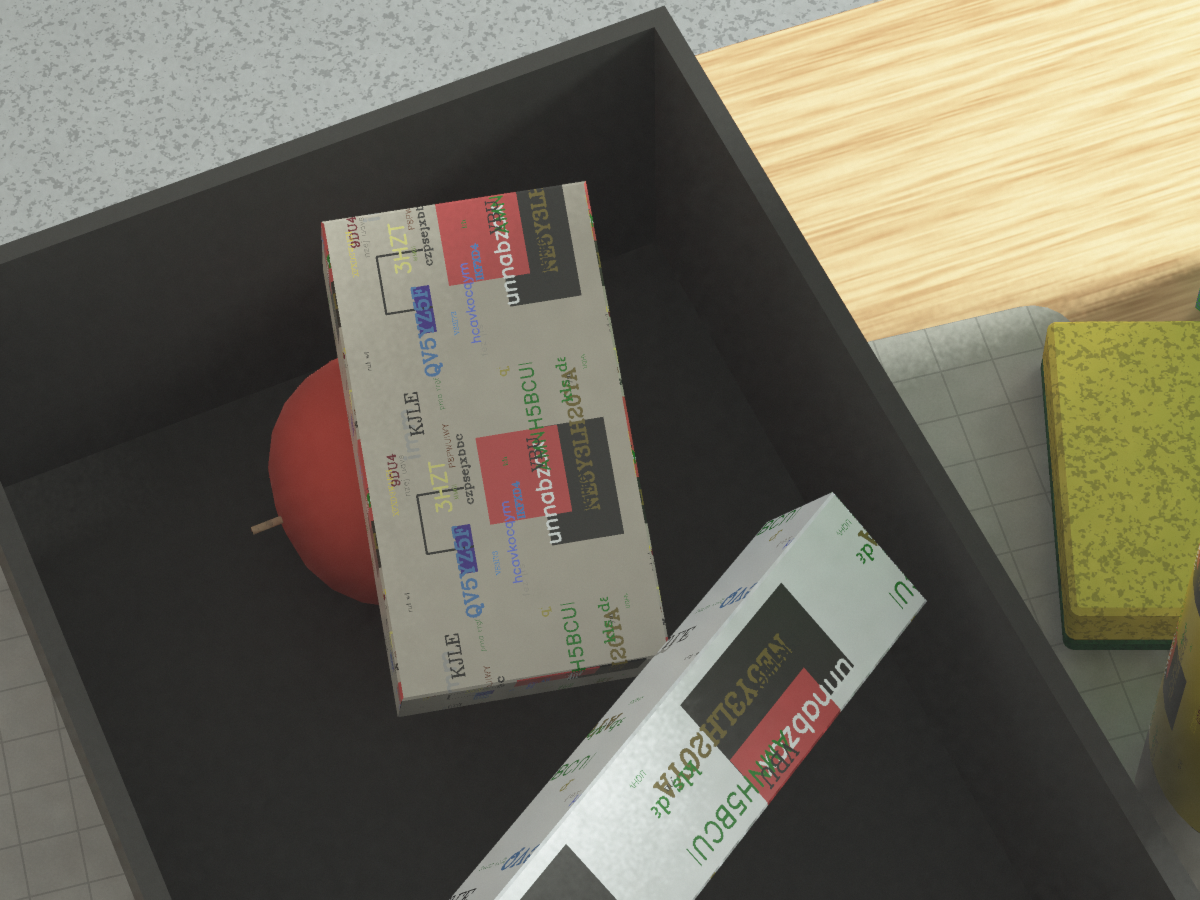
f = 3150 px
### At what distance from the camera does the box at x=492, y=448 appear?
It's roughly 907 millimetres from the lens.

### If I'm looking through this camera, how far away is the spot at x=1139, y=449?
The camera is 1035 millimetres from the spot at x=1139, y=449.

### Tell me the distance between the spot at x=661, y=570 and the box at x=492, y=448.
Close to 149 millimetres.

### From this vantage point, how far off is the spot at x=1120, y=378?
1050 millimetres or so.

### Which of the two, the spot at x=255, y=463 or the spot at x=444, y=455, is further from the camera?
Probably the spot at x=255, y=463.

